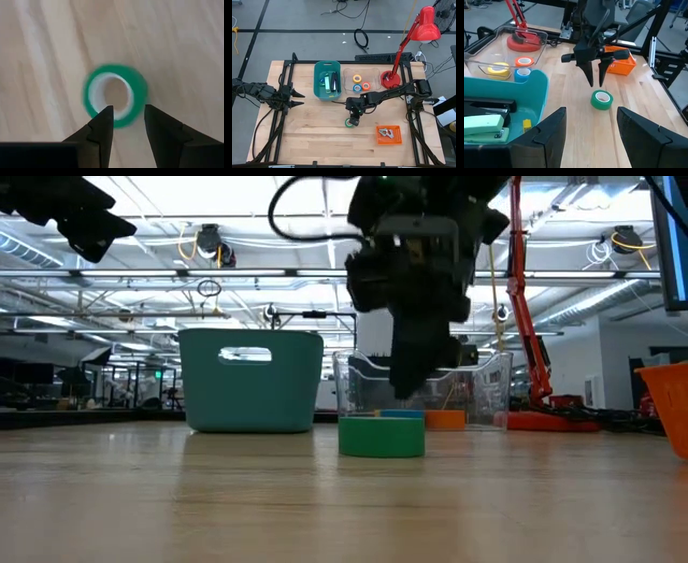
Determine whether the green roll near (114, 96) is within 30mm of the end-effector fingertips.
no
